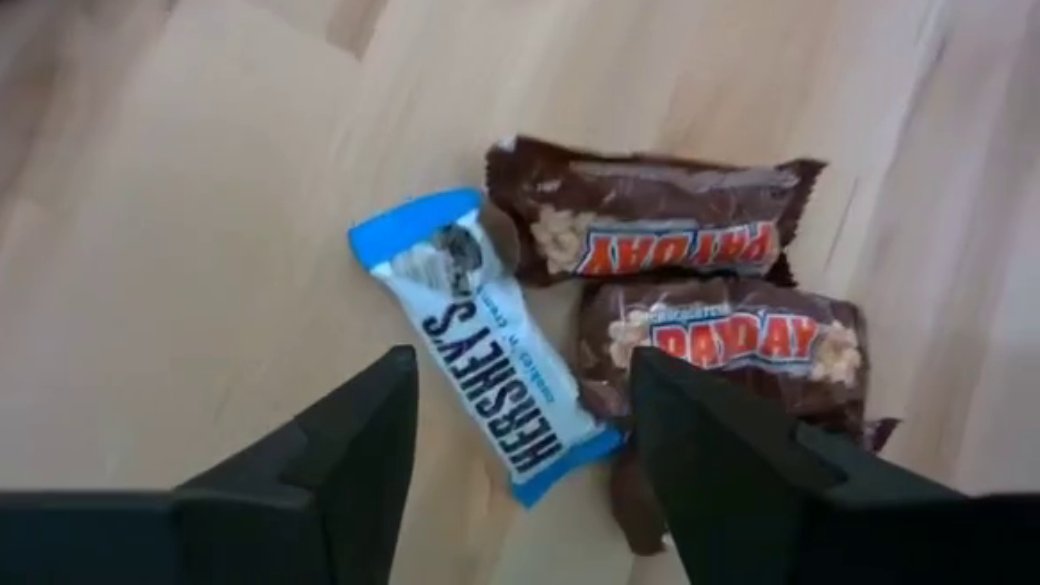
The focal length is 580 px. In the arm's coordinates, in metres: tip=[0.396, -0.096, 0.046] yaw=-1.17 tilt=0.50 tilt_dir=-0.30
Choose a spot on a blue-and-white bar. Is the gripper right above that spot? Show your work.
Blue-and-white bar: at (496, 362)
Spot straight below the gripper: (471, 351)
Error right in the image ≈ 0.006 m
Error up in the image ≈ -0.003 m
Image right, in the arm's axes = (cos(yaw), sin(yaw)) = (cos(-1.17), sin(-1.17)) = (0.390, -0.921)
Image up, in the arm's axes = (-sin(yaw), cos(yaw)) = (0.921, 0.390)
Move = error right · image right + error up · image up = 0.006 · (0.390, -0.921) + (-0.003) · (0.921, 0.390) = (0.000, -0.007) m
Goal = tip + move = (0.396, -0.096) + (0.000, -0.007) = (0.396, -0.103) m
Length of the move = √(0.000² + (-0.007)²) = 0.007 m
Lined up (within 0.02 m)? 0.007 < 0.02, so yes
